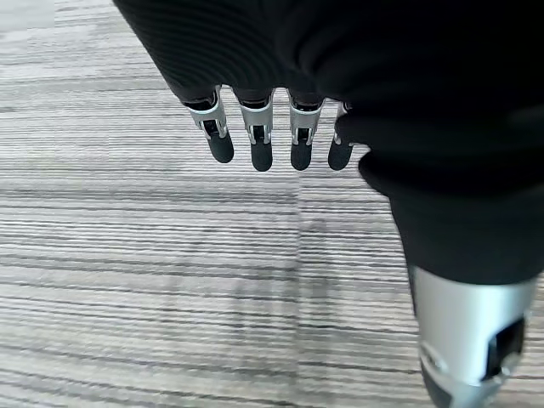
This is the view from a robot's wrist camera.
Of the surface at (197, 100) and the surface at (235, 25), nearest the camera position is the surface at (235, 25).
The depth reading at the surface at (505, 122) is 0.044 m.
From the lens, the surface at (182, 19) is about 0.062 m away.
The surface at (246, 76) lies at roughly 0.076 m from the camera.
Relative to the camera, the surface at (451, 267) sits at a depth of 0.060 m.
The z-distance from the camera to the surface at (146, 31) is 0.067 m.
